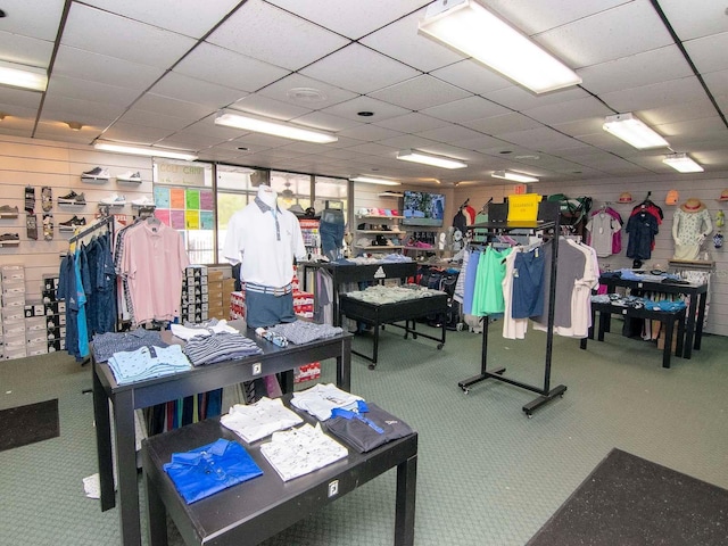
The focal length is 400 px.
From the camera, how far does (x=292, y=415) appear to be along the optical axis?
196 cm

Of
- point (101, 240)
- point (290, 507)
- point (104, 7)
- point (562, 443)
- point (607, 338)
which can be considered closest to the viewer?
point (290, 507)

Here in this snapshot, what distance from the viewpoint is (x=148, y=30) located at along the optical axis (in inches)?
87.7

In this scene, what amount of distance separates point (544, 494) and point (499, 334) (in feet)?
12.6

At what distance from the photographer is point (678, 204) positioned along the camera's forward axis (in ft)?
23.9

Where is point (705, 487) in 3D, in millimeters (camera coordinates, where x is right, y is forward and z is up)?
(2267, 2682, -1422)

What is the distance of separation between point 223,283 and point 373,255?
3261 millimetres

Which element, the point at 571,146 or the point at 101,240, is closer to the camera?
the point at 101,240

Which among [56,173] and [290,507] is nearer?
[290,507]

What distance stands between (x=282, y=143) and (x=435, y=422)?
12.4 ft

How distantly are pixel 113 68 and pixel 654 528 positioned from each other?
4.44 meters

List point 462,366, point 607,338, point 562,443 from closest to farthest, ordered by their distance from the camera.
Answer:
point 562,443, point 462,366, point 607,338

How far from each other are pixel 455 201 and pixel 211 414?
8.83 m

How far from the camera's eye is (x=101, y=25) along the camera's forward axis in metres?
2.18

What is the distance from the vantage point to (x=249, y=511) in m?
1.36

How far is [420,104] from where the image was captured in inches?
137

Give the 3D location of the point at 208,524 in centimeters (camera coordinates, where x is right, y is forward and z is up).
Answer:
(-50, 129, -81)

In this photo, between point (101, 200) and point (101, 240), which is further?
point (101, 200)

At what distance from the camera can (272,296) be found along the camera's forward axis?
118 inches

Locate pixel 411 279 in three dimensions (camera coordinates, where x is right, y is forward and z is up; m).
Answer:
(0.85, 7.31, -0.11)

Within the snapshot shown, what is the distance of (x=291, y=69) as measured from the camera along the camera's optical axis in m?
2.77

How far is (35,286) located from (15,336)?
0.70 meters

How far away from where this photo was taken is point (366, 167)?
7117 mm
